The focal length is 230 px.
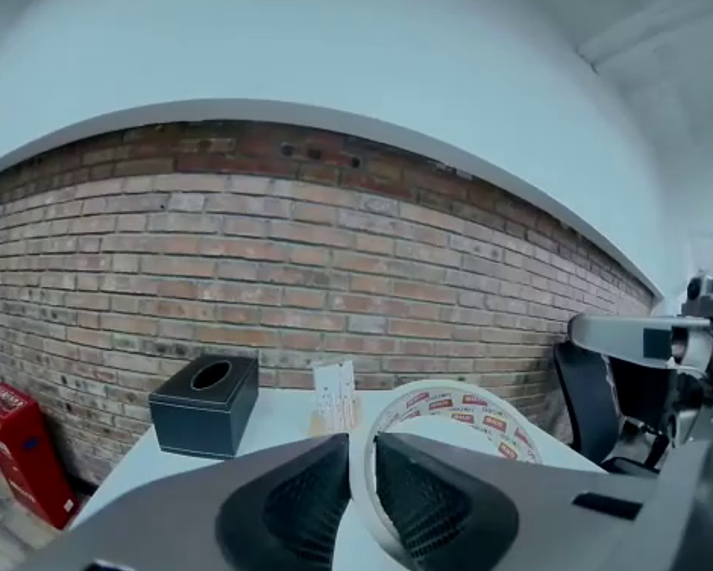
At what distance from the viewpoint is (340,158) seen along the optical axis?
0.655 metres

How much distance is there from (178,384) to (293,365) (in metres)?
0.371

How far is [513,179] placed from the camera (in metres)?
0.651

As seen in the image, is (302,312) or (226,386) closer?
(226,386)

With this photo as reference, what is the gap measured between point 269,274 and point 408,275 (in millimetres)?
410

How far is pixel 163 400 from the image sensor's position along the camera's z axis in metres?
0.243

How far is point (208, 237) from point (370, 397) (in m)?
0.619

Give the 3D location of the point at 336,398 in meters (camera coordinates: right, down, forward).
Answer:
(-0.037, 0.194, 0.364)

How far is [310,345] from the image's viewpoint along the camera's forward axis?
64.2 cm

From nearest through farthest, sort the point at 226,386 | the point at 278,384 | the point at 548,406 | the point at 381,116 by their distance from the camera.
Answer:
the point at 226,386 < the point at 381,116 < the point at 278,384 < the point at 548,406

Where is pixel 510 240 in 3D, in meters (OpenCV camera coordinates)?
(0.594, -0.191, 0.791)

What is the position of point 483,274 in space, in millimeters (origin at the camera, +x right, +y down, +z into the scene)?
(455, -51, 763)

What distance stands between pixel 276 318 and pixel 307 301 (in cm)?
9.8

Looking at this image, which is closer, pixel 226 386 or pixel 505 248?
pixel 226 386

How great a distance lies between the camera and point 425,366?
0.719 metres

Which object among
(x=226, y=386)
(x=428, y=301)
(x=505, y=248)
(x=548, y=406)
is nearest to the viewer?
(x=226, y=386)

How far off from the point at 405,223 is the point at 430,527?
714 millimetres

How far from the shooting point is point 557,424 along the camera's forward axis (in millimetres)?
924

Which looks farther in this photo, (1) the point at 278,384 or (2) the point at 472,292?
(2) the point at 472,292

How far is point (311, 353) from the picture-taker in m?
0.643

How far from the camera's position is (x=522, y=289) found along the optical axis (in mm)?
808

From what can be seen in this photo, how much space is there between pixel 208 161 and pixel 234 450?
724mm

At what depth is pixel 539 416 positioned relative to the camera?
2.863ft
